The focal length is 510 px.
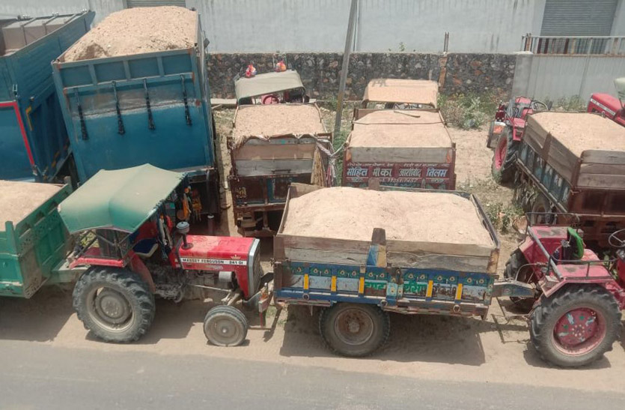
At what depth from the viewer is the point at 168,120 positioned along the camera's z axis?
322 inches

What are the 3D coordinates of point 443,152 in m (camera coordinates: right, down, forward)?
(2.01, -0.80, 7.80)

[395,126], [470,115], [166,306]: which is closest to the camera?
[166,306]

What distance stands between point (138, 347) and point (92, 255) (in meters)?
1.28

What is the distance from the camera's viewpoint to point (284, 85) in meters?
12.2

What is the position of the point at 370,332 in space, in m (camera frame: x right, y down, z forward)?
(0.68, 1.51, 6.04)

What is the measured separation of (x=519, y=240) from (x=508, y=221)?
1.48m

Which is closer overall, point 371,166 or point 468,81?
point 371,166

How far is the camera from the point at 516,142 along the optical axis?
1049cm

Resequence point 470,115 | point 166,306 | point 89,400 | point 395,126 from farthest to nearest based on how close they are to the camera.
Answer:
point 470,115 > point 395,126 > point 166,306 > point 89,400

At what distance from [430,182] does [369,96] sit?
3333mm

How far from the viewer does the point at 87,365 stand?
6.05 meters

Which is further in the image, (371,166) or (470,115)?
(470,115)

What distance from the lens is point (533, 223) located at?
863 cm

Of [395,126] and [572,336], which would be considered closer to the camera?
[572,336]

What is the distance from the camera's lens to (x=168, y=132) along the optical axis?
8250 mm

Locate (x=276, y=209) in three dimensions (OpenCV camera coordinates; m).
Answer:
(-0.58, 0.07, 8.16)

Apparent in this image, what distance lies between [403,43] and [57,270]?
14695 mm

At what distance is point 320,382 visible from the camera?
5.76 meters

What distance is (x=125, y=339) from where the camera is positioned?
6348 mm

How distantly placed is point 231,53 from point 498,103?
27.7ft

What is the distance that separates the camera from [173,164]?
8.52m

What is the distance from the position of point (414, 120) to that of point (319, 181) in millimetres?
2315
